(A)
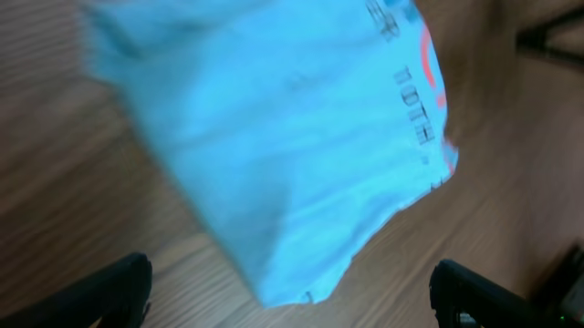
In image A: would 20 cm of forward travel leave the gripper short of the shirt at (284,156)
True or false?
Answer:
False.
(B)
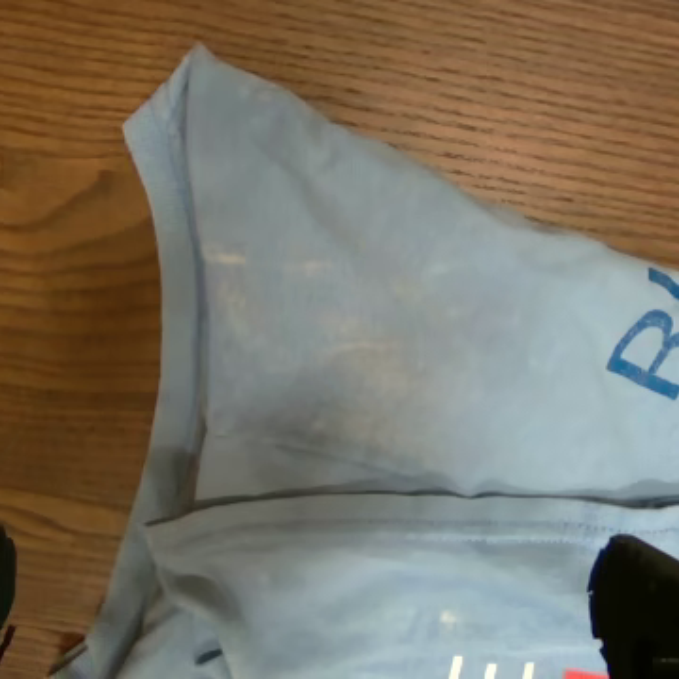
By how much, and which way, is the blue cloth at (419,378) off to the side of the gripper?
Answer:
Right by 4.0 cm.
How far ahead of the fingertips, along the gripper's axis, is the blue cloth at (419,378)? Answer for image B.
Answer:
~11.9 cm.
